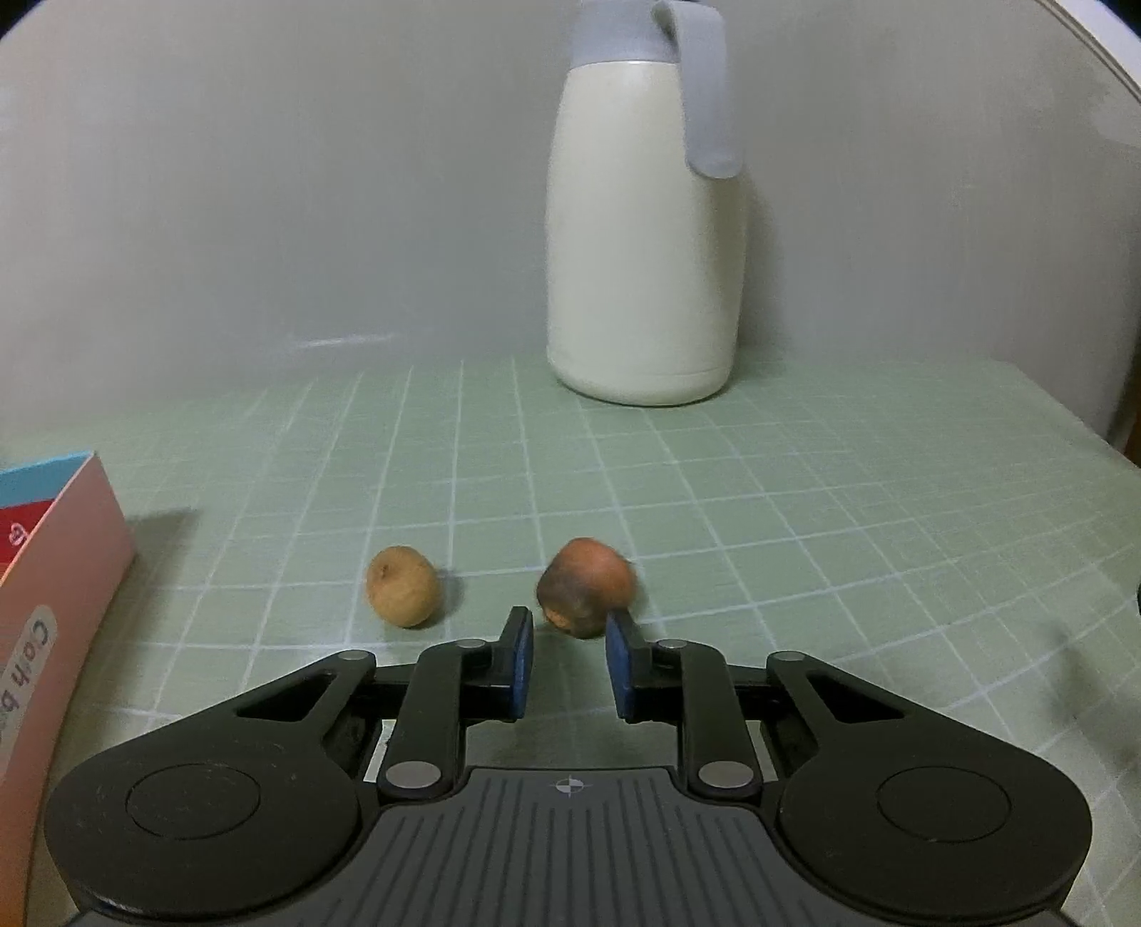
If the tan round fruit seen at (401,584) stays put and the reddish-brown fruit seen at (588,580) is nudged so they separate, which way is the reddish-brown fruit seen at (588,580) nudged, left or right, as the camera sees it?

right

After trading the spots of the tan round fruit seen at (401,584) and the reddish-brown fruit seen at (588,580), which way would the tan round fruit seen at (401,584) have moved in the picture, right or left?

right

